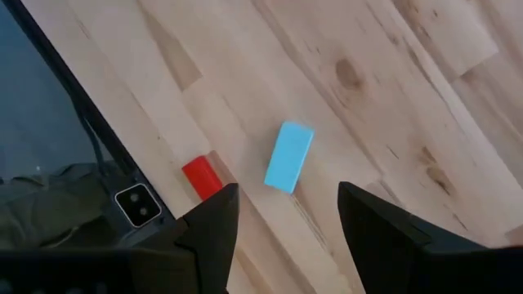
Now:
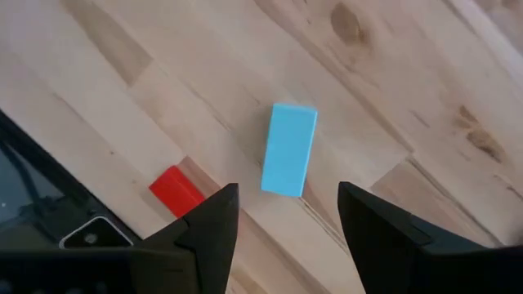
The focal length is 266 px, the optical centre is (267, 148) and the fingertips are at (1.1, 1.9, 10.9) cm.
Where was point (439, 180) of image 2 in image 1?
[401, 200]
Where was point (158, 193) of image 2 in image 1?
[188, 175]
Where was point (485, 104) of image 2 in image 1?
[442, 148]
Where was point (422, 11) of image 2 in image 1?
[403, 74]
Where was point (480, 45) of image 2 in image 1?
[443, 106]
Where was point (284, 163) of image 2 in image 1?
[283, 166]
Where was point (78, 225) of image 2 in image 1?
[126, 187]
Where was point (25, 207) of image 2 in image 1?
[94, 166]
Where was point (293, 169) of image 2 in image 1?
[289, 171]
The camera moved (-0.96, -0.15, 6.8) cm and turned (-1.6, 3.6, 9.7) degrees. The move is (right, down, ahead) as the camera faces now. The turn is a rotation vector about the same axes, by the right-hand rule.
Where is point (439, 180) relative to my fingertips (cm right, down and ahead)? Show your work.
In image 1: (401, 200)
Lens distortion: small
Corrected for the turn = (401, 200) rotated by (1.6, -3.6, -9.7) degrees = (386, 170)
Parallax in x = 386 − 439 = -53 px
Pixels from centre = 386 − 267 = 119 px
Depth = (focal length × move right − pixels from centre × move ahead) ÷ parallax = (266 × (-0.96) − 119 × 6.8) ÷ (-53) = (-255.36 − 809.2) ÷ (-53) = -1064.56 ÷ (-53) = 20.1 cm
Right of the camera ≈ 13.2 cm
Down from the camera ≈ 2.4 cm
From the fingertips = (right, down, depth) − fingertips = (13.2, 2.4, 20.1) − (1.1, 1.9, 10.9) = (12.1, 0.5, 9.2) cm
If I closed now, would that point be between the fingertips? no
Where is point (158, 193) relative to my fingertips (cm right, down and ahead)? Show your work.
In image 1: (188, 175)
Lens distortion: small
Corrected for the turn = (188, 175) rotated by (1.6, -3.6, -9.7) degrees = (175, 183)
Parallax in x = 175 − 158 = 17 px
Pixels from centre = 175 − 267 = -92 px
Depth = (focal length × move right − pixels from centre × move ahead) ÷ parallax = (266 × (-0.96) − (-92) × 6.8) ÷ 17 = (-255.36 − (-625.6)) ÷ 17 = 370.24 ÷ 17 = 21.8 cm
Right of the camera = (x − centre x) × depth ÷ focal length = (158 − 267) × 21.8 ÷ 266 = -8.9 cm
Down from the camera = (y − centre y) × depth ÷ focal length = (193 − 148) × 21.8 ÷ 266 = 3.7 cm
From the fingertips = (right, down, depth) − fingertips = (-8.9, 3.7, 21.8) − (1.1, 1.9, 10.9) = (-10.0, 1.8, 10.9) cm
If I closed now, would that point be between the fingertips? no
